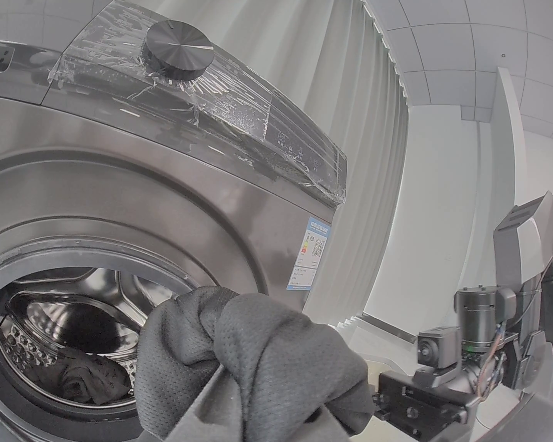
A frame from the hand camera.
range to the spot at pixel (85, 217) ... 11.4 centimetres
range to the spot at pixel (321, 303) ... 132.3 centimetres
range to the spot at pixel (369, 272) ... 193.0 centimetres
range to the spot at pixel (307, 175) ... 24.3 centimetres
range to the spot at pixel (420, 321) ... 178.4 centimetres
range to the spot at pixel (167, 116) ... 13.4 centimetres
